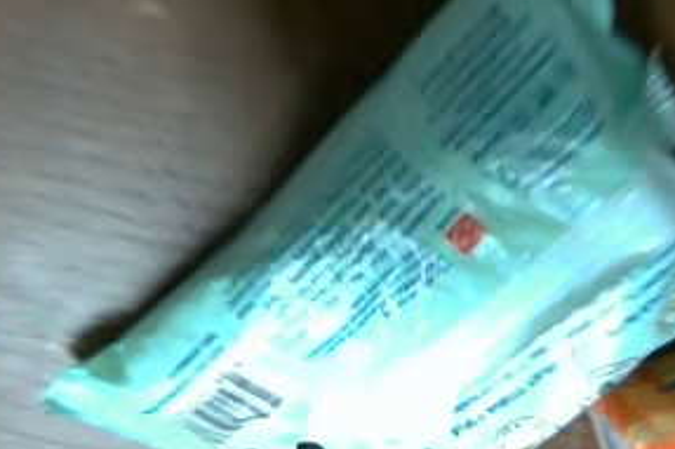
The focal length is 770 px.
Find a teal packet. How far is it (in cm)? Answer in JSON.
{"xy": [497, 238], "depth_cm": 12.1}
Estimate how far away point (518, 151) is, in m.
0.12
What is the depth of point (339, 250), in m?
0.13
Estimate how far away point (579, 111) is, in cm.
11.5
